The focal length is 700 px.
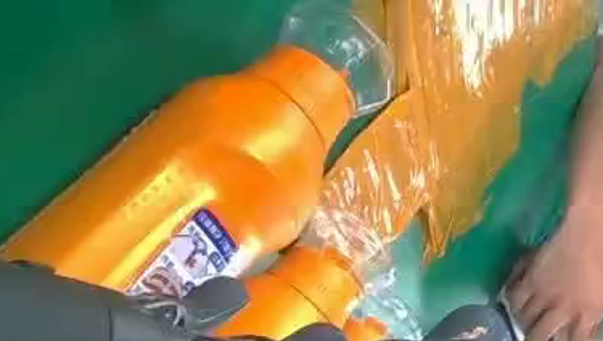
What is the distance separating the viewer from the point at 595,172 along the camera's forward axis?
730mm

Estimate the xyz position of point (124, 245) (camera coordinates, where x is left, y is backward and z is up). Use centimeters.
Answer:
(5.7, -23.0, -2.4)

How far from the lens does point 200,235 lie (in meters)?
0.25

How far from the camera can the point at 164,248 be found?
9.44 inches

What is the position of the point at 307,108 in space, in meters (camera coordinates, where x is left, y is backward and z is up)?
(-0.003, -0.278, 0.025)

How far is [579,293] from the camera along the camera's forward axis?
2.306ft

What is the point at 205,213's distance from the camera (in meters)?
0.25

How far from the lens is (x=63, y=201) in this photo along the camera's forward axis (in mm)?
241

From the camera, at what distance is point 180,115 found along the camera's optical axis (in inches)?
10.20

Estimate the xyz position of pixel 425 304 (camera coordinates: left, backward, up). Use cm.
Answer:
(-12.3, -68.1, -13.2)

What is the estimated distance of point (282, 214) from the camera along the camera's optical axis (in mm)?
268

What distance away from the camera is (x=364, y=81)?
307mm
